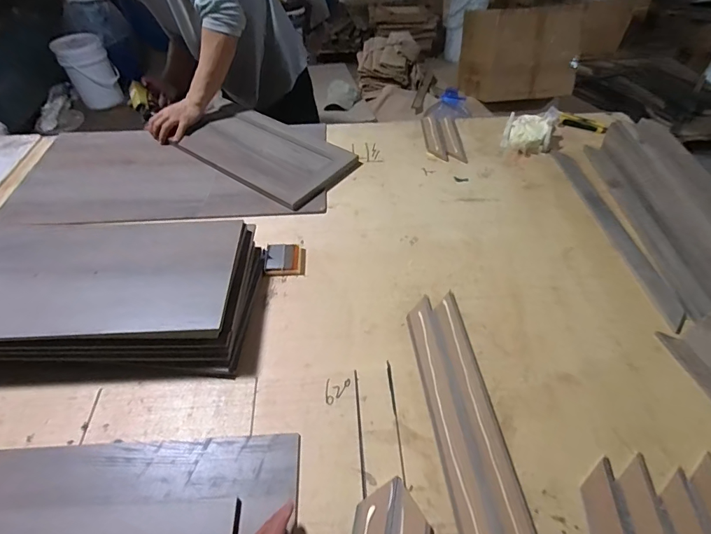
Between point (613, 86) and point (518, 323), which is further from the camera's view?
point (613, 86)

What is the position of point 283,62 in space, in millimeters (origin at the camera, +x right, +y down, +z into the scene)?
(-227, -641, 1263)

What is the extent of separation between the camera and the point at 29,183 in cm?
91.1

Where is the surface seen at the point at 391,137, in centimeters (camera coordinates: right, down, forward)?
(9.4, -33.7, 105.2)

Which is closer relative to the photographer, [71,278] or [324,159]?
[71,278]

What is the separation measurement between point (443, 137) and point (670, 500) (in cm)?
84.1

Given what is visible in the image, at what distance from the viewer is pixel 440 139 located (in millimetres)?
1034

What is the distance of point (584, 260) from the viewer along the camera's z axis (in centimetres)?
74.9

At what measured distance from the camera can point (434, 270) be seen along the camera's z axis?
75.4cm

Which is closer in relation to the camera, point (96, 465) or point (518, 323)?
point (96, 465)

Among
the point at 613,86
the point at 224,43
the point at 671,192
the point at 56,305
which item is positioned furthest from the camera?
the point at 613,86

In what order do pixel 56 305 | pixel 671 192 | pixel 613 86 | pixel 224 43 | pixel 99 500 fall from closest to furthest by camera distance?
pixel 99 500 < pixel 56 305 < pixel 671 192 < pixel 224 43 < pixel 613 86

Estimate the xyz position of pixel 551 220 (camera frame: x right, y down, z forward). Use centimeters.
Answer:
(39.6, -9.4, 81.7)

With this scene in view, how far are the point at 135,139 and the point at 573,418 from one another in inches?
44.01

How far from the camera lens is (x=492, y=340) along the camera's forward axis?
656 millimetres

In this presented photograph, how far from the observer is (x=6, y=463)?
1.763 ft

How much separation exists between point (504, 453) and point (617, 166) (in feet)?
2.351

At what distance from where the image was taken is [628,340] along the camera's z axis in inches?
25.39

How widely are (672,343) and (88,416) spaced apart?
88.2 cm

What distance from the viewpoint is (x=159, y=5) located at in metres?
1.109

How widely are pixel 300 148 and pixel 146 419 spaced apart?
27.17 inches

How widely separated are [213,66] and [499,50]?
1383 mm

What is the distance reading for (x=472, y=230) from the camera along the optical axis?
2.679 ft
